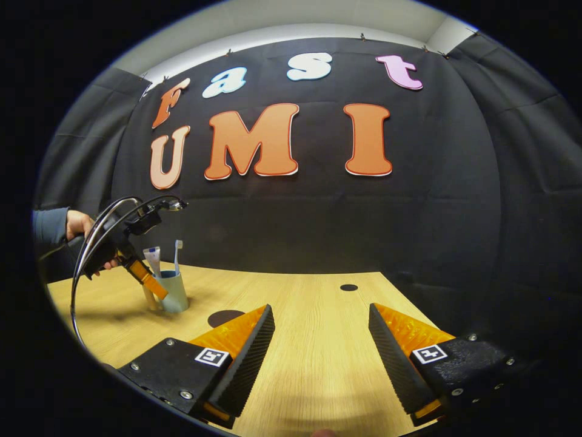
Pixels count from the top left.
- Can you tell how far pixel x=188, y=300 is from the camera (millimetres)? Digits only.
= 421
- Pixel x=204, y=156 to pixel x=467, y=202, how far (millimetres)? Digits only.
= 1009
- distance camera pixel x=481, y=232
(in millimetres) Digits only.
= 456
- what's the real distance pixel x=306, y=179 to pixel x=274, y=263
(in millimetres) Digits only.
= 345
